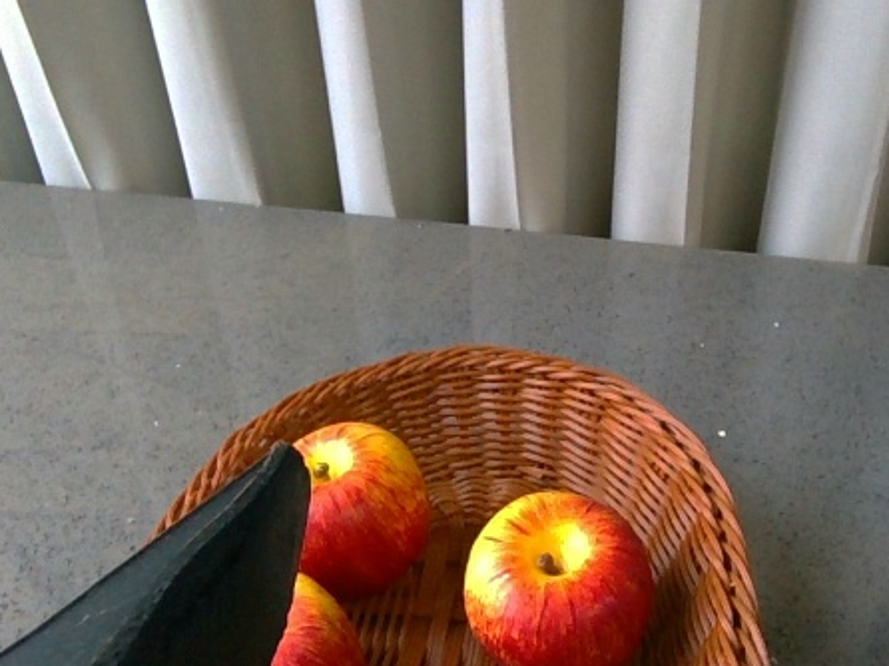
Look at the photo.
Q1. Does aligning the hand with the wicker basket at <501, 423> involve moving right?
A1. No

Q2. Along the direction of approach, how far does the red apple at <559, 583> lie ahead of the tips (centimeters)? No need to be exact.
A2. 12 centimeters

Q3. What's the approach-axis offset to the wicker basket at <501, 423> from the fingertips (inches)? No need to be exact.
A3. 10 inches

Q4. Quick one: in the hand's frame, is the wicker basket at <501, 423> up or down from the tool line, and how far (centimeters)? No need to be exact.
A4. Down by 19 centimeters

